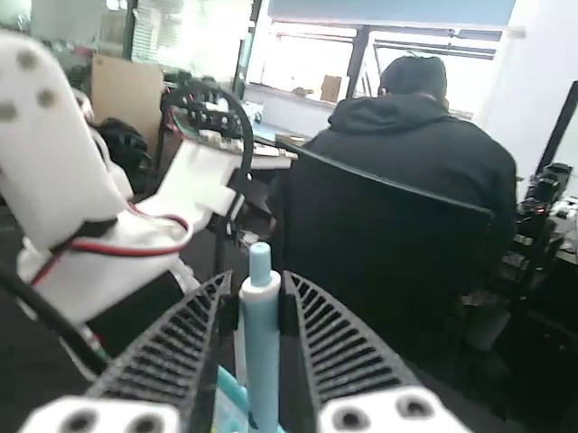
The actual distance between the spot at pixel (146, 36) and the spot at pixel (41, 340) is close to 289 cm.
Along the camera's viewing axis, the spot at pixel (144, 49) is 283 cm out.
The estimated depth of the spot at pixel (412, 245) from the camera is 67 cm.
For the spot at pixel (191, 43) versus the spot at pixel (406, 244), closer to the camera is the spot at pixel (406, 244).
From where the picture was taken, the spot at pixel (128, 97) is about 210 cm away.
